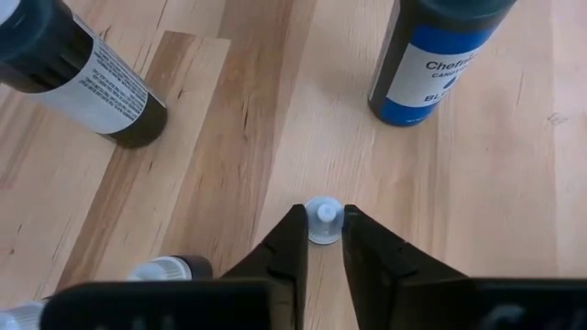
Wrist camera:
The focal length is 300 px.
1. Range to the spot at (229, 95)? Round it. Don't use digits.
Seventeen centimetres
2. Depth ordering question: the tabletop seen at (514, 202) in front of the dark white-label bottle seen at (78, 68) relative to the camera? Yes or no?
No
3. Need depth of the spot at (197, 255) from the camera. Round it. Don't use digits.
Fourteen centimetres
4. Which of the blue-label bottle seen at (431, 64) and the spot at (275, 122) is at the greater distance from the camera?
The spot at (275, 122)
